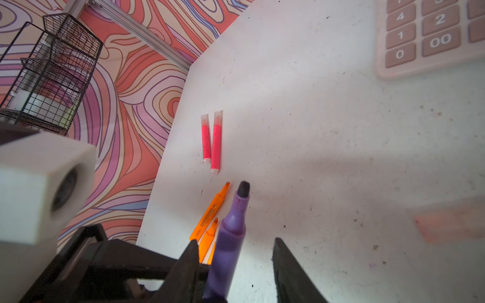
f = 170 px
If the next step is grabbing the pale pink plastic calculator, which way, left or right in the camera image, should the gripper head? right
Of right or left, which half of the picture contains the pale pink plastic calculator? right
